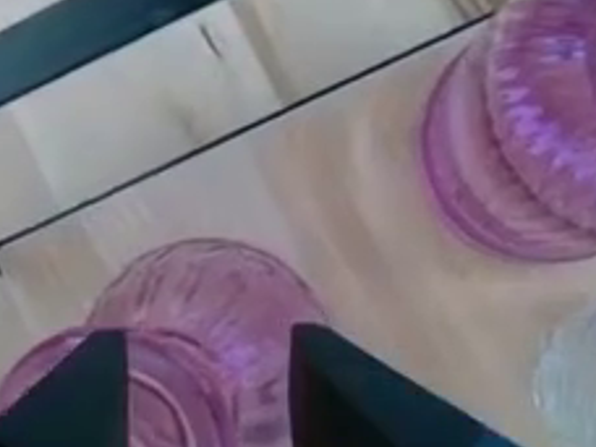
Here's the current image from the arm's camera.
Compute the norm of the vector from point (14, 435) to point (571, 333).
1. 126 mm 2. 80 mm 3. 199 mm 4. 51 mm
Answer: 3
Along the viewing direction, how far away is point (445, 288)?
1. 85 mm 2. 255 mm 3. 49 mm 4. 147 mm
Answer: 2
Is point (537, 168) nearer to the camera than point (335, 210), or the other way round?
1. point (537, 168) 2. point (335, 210)
Answer: 1
I need to know if point (19, 207) is closer than 200 mm to the camera.
1. No 2. Yes
Answer: 1
I want to know how far point (14, 435) is from the camera.
1. 48 mm 2. 71 mm 3. 104 mm 4. 154 mm
Answer: 2
Tell me how far it is between point (335, 210) and point (537, 168).
1. 129 mm 2. 90 mm 3. 44 mm 4. 63 mm
Answer: 2
Depth reading at point (168, 443)?
1. 176 mm 2. 109 mm 3. 67 mm 4. 41 mm
Answer: 2
